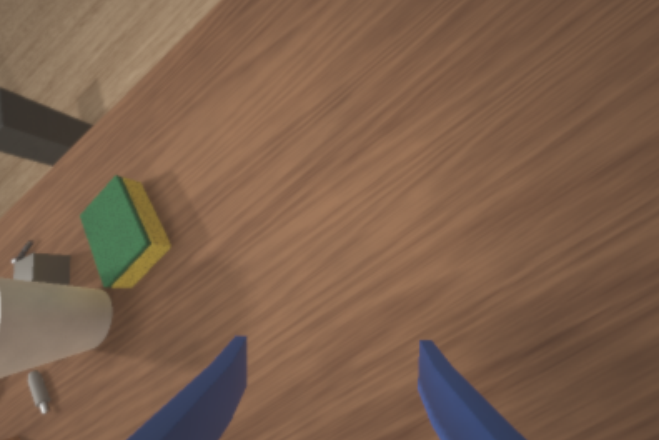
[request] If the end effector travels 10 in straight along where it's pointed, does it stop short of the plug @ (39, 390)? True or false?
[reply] False
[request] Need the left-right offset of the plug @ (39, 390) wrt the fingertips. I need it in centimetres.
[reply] 28.2 cm to the left
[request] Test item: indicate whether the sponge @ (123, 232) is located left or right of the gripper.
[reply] Left
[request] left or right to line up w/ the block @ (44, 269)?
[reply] Left
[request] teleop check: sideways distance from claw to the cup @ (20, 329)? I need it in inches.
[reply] 9.0 in to the left
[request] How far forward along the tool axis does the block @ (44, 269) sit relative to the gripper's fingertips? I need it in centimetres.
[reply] Approx. 19.0 cm
